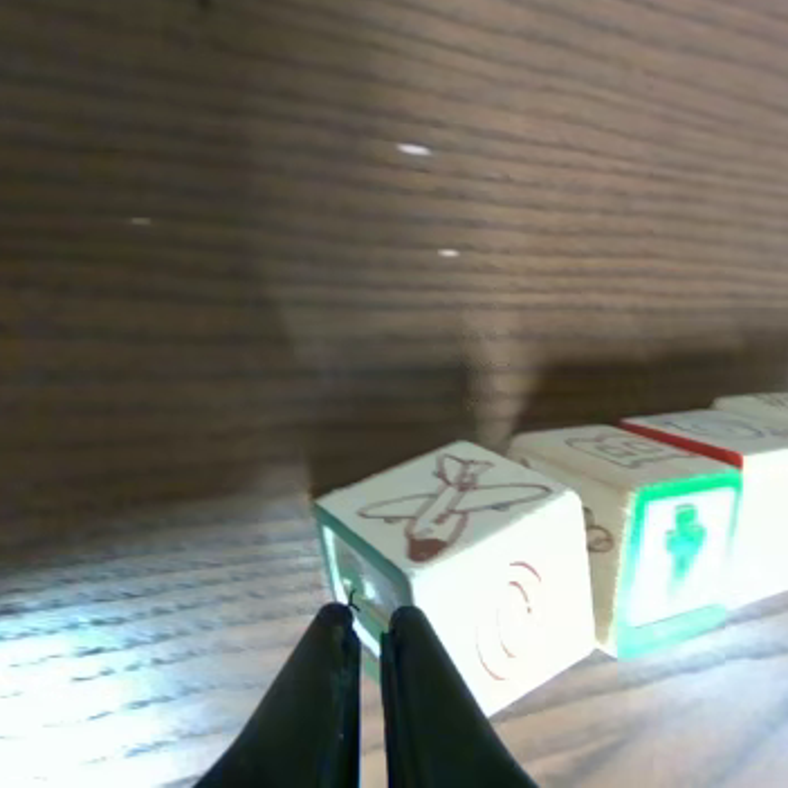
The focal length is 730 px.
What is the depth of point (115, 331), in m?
0.099
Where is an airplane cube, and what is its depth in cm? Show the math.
Position in the image: (452, 533)
Endpoints: (420, 458), (517, 698)
Apparent span = √((517 − 420)² + (698 − 458)²) = 259 px
True span ≈ 3.9 cm
Distance from the camera = focal length × true span ÷ apparent span = 730 × 3.9 ÷ 259 = 11.0 cm
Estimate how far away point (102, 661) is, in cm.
10.7
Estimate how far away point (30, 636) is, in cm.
10.1
